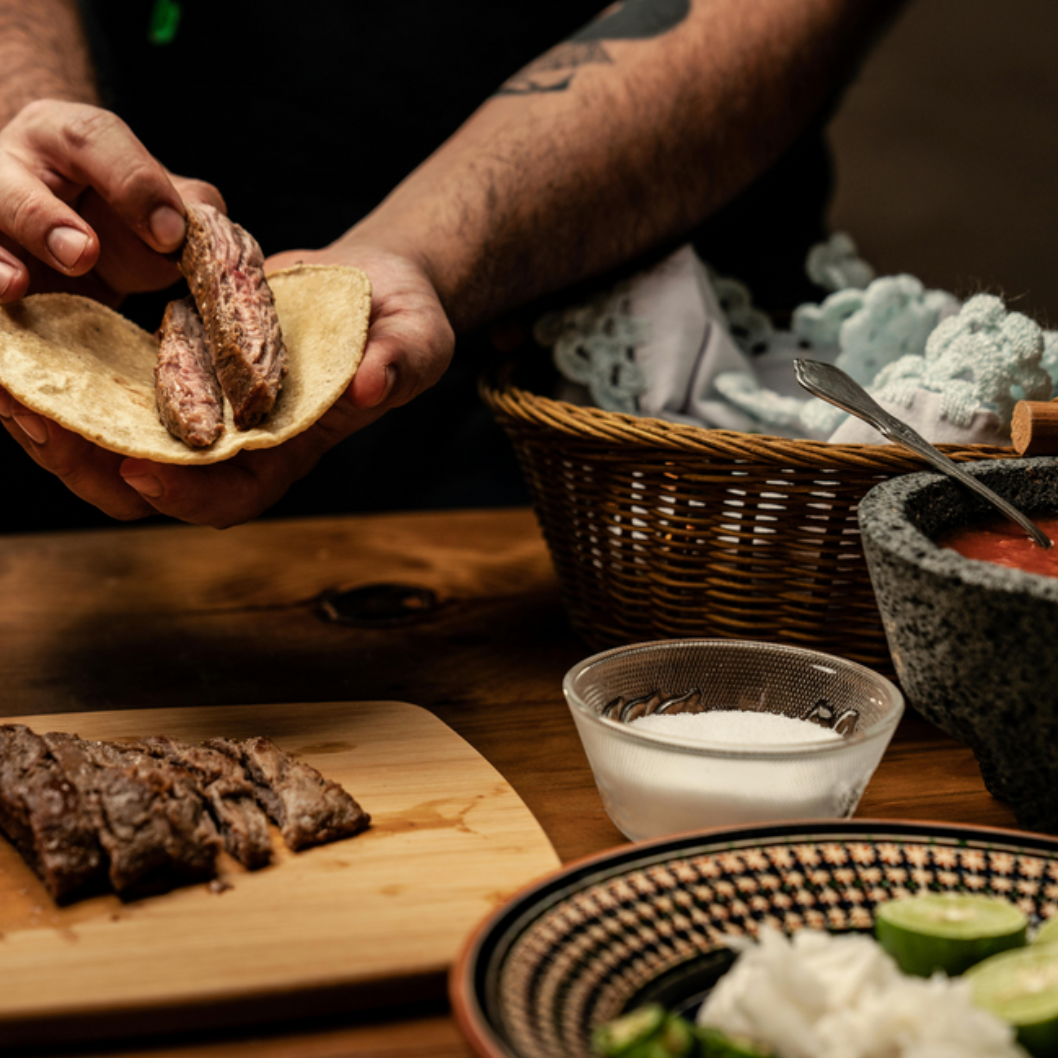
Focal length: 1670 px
### What's the physical length of the glass bowl at 732,763, in centimeters?
about 10.4cm

### Please determine how far apart the glass bowl at 732,763 and the corn tortilla at 124,354 are. Use centimeters.
about 32.2cm

### Estimate how far from the lens the corn tortilla at 124,354 is. Use centimeters.
about 70.9cm

